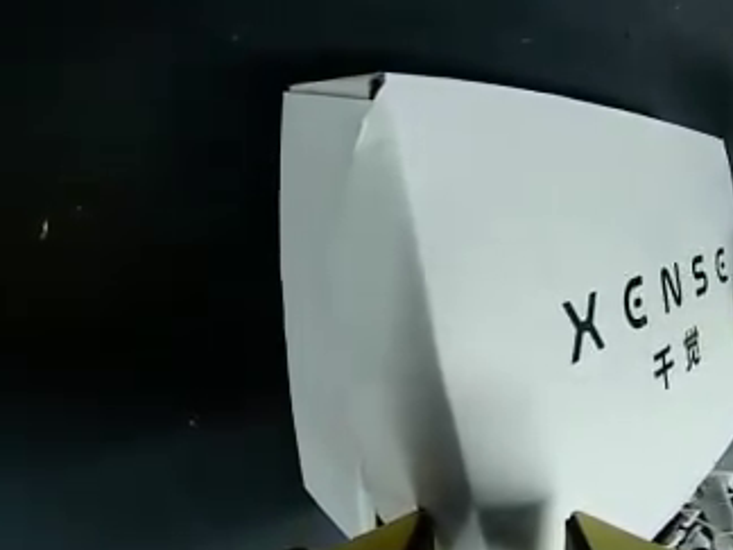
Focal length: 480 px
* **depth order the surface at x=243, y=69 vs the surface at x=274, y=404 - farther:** the surface at x=274, y=404
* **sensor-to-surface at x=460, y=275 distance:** 3.9 in
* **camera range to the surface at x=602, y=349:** 4.9 in
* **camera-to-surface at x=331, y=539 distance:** 7.8 in
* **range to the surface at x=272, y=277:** 5.5 in
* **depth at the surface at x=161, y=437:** 5.3 in
